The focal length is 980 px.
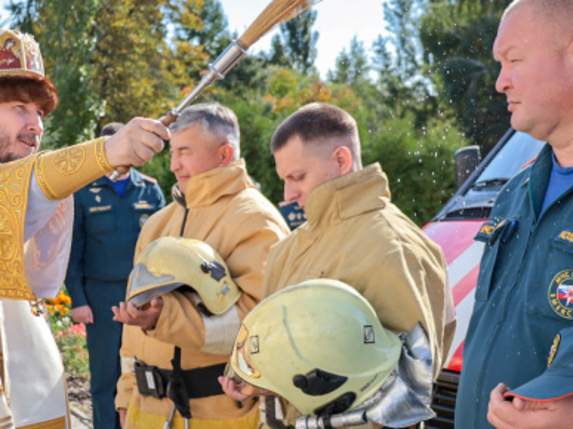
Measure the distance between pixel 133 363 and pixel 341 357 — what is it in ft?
5.20

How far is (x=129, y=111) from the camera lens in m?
38.3

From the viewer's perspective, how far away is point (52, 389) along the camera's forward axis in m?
3.35

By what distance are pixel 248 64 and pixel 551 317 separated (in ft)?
141

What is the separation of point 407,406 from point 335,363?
0.32 m

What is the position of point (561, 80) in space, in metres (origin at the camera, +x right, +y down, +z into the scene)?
(0.67, -0.33, 2.38)

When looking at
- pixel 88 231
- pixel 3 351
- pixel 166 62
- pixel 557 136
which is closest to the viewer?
pixel 557 136

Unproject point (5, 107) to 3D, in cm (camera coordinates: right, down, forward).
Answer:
(-97, -37, 344)

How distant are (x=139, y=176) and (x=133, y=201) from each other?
206 mm

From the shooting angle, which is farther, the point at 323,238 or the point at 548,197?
the point at 323,238

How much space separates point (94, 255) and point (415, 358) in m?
4.89

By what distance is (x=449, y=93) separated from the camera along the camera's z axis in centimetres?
3858

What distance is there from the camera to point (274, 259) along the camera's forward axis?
11.7 feet

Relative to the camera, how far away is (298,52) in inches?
2375

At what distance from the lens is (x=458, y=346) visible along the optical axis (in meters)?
3.89

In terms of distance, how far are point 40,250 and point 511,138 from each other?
108 inches

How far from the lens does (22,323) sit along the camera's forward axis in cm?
337

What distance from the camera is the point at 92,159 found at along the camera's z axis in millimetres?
2941

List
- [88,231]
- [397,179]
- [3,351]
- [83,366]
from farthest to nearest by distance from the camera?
[397,179] > [83,366] > [88,231] > [3,351]

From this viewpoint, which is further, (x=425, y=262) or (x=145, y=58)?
(x=145, y=58)

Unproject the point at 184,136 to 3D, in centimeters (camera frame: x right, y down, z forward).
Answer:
(-43, -33, 419)

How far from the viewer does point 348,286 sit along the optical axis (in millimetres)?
3030

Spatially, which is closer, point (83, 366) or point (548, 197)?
point (548, 197)
